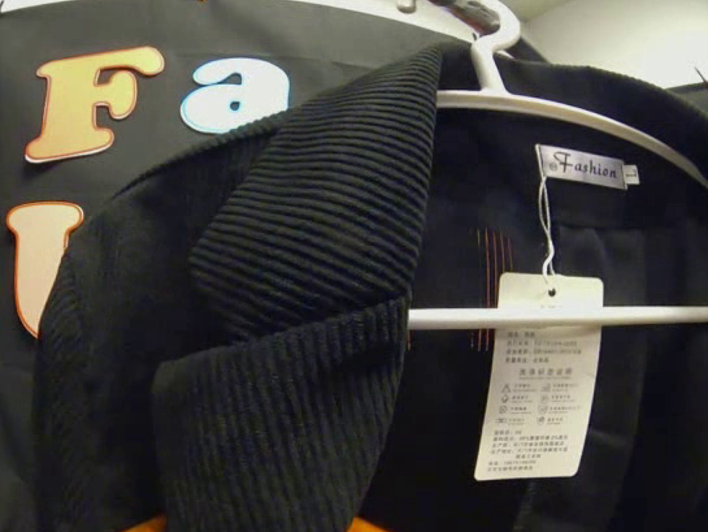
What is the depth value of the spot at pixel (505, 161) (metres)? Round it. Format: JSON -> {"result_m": 0.16}
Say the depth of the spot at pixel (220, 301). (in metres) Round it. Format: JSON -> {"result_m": 0.10}
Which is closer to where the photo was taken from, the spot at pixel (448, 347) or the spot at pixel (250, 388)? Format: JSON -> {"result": "spot at pixel (250, 388)"}
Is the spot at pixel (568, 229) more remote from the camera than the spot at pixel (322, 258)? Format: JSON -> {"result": true}
